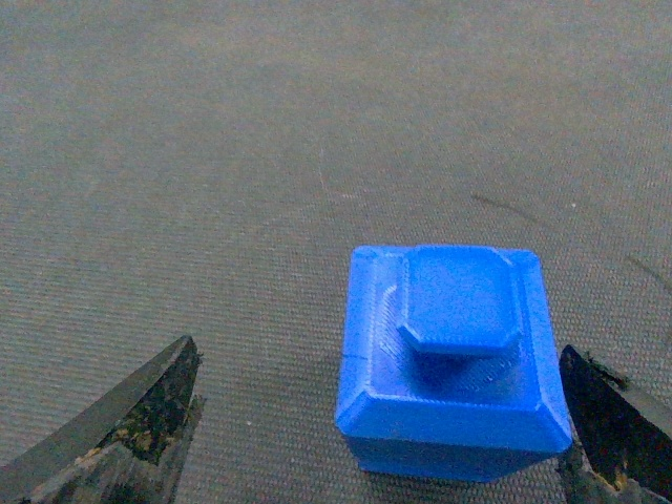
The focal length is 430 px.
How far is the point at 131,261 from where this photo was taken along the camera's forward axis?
19.7 centimetres

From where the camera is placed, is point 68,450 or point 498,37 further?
point 498,37

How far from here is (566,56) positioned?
278mm

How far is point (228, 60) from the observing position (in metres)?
0.304

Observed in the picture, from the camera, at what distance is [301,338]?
16.7cm

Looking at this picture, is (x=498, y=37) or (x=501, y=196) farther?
(x=498, y=37)

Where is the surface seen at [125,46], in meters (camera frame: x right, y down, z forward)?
(-0.170, -0.168, 0.327)

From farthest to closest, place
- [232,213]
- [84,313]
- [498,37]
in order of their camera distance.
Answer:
[498,37] → [232,213] → [84,313]

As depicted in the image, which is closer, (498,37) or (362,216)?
(362,216)

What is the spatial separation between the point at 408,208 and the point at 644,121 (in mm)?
148

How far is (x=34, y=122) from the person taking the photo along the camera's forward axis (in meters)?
0.271

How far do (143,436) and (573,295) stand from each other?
0.160 metres

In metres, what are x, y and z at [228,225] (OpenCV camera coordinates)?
(-0.057, -0.018, 0.206)

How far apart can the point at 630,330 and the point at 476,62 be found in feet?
0.656

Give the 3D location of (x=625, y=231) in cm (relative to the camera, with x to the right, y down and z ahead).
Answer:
(12.5, -1.4, 18.8)

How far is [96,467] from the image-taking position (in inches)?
2.45

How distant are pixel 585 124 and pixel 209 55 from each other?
25.7 centimetres

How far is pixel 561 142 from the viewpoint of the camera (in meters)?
0.226

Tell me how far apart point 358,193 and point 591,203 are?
0.363 ft

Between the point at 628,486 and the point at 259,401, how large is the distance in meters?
0.113

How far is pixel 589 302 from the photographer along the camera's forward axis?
0.168 meters

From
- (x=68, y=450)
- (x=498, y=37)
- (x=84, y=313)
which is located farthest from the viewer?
(x=498, y=37)

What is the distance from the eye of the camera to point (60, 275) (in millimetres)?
196
